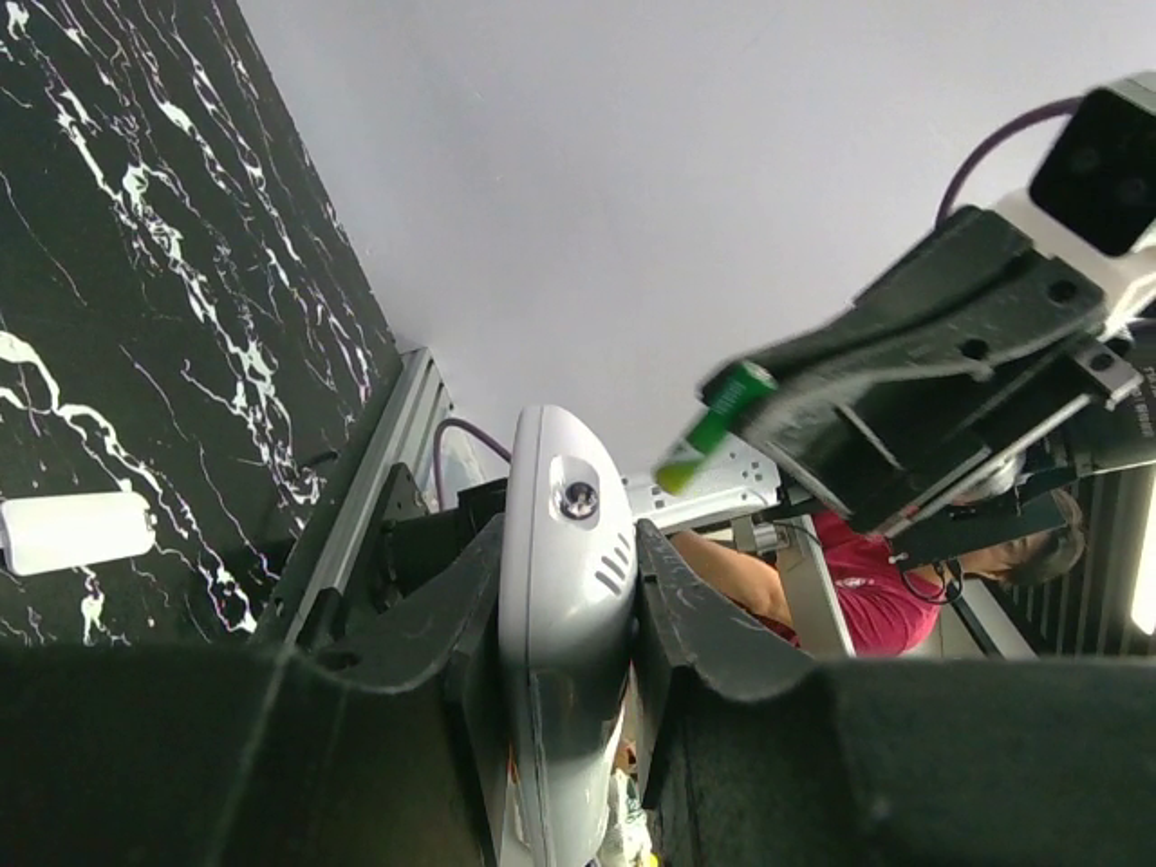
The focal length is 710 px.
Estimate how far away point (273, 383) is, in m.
0.446
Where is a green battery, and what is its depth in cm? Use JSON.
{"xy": [748, 383], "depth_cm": 18.5}
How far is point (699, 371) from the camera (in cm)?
80.1
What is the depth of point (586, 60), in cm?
63.1
